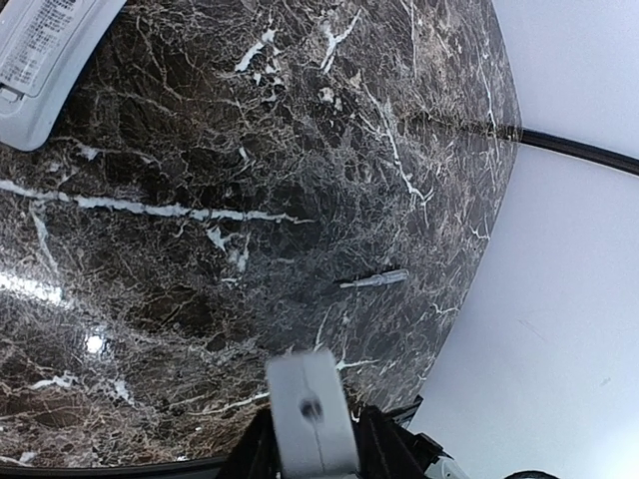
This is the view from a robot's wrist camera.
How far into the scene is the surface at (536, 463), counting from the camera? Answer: Depth: 0.531m.
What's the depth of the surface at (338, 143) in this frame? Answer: It's roughly 0.264m from the lens.
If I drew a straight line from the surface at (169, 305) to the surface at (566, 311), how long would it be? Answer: Just about 0.785m.
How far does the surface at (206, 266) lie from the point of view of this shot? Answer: Roughly 0.213m from the viewpoint.
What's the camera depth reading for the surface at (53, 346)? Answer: The depth is 0.150m.
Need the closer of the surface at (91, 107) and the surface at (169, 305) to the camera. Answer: The surface at (91, 107) is closer.
